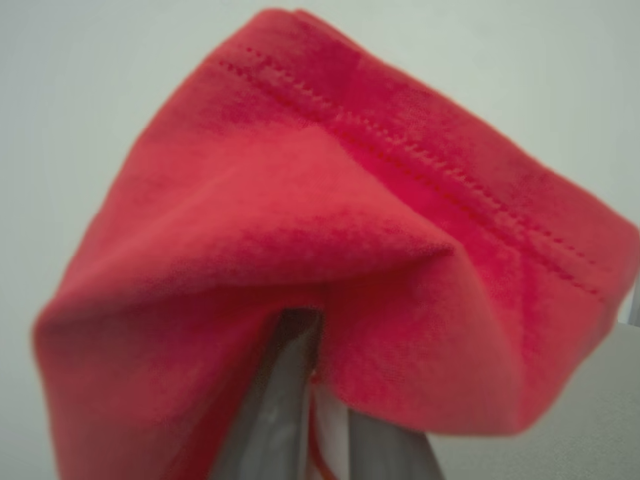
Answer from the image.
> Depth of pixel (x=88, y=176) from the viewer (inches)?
14.6
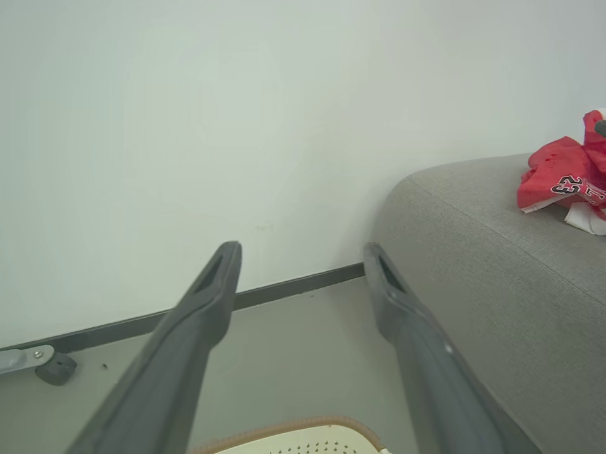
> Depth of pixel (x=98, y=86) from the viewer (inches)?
16.3
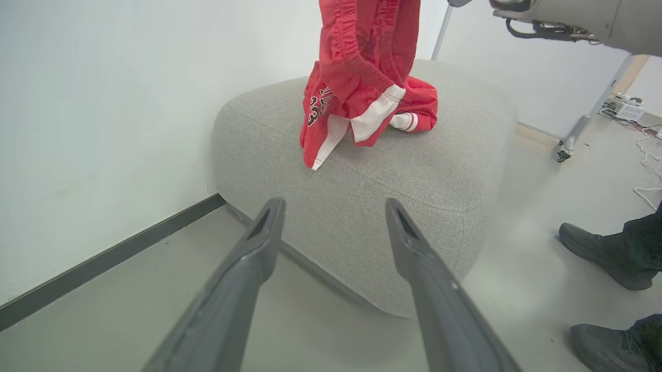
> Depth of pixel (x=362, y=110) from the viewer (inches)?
11.8
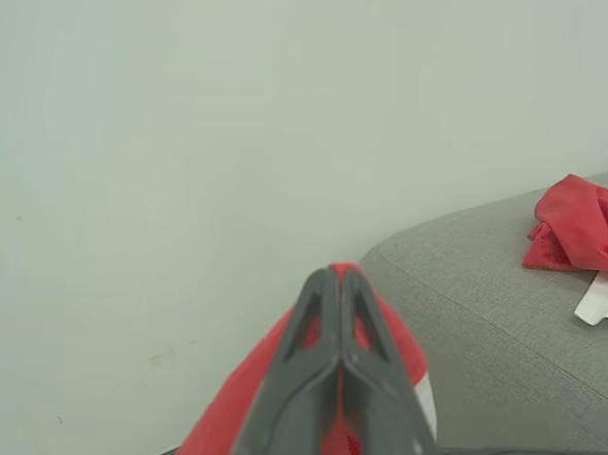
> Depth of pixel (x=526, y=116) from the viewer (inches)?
33.8
